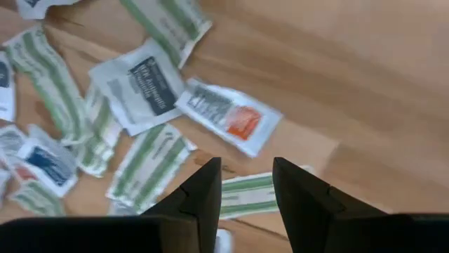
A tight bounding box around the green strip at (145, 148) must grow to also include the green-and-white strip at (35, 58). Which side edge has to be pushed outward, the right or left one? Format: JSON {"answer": "left"}
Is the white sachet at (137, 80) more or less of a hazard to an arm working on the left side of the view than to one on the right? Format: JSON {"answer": "more"}
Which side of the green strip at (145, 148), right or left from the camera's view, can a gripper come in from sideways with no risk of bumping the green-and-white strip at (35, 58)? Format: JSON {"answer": "right"}
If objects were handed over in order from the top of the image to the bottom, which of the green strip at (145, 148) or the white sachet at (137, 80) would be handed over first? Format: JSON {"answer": "the white sachet"}
